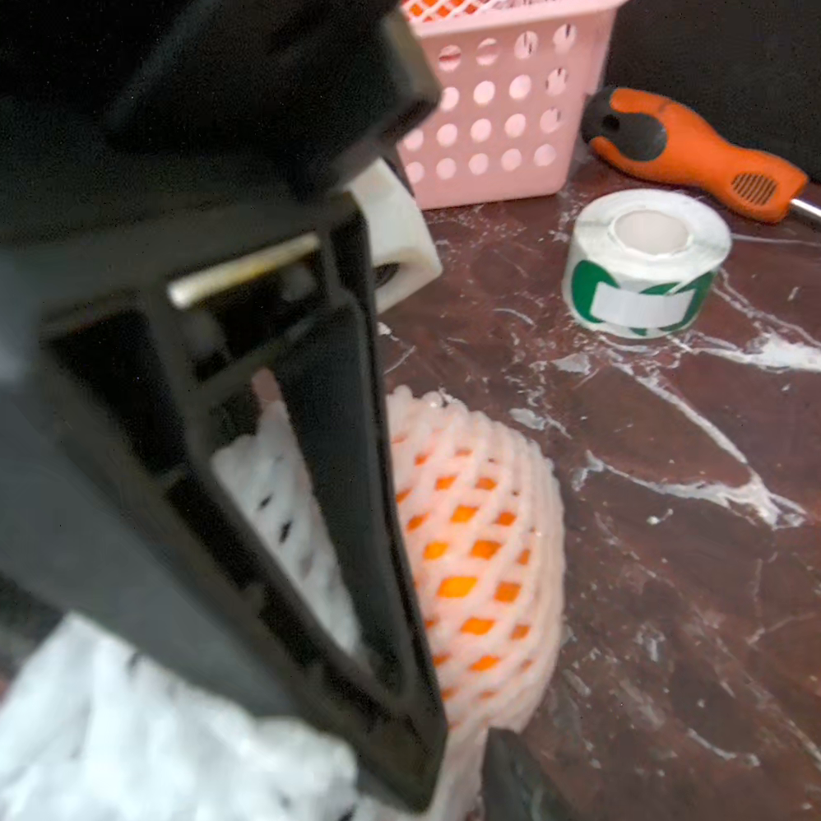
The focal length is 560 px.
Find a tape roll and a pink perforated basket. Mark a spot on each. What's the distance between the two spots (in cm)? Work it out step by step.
Tape roll: at (649, 241), depth ≈ 21.6 cm
Pink perforated basket: at (512, 19), depth ≈ 20.1 cm
Gap across the image ≈ 9.1 cm
Depth gap = 21.6 − 20.1 = 1.5 cm
Straight-line distance = √(gap across the image² + depth gap²) = √(9.1² + 1.5²) = 9.2 cm
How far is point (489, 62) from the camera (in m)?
0.221
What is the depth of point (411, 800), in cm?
7.0
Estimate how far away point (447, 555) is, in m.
0.094
